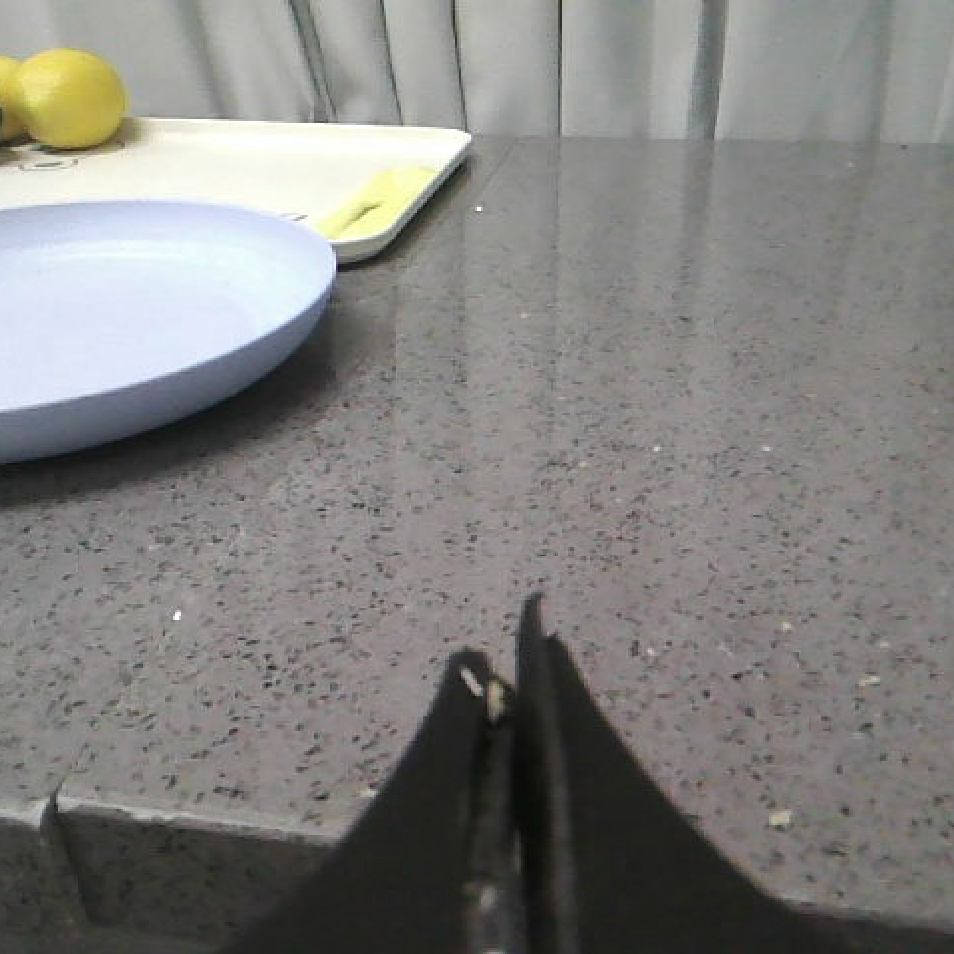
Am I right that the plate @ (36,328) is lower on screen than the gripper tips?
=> no
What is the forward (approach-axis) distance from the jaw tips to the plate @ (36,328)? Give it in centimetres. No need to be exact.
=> about 29 cm
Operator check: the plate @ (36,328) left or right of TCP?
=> left
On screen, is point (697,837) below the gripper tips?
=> yes
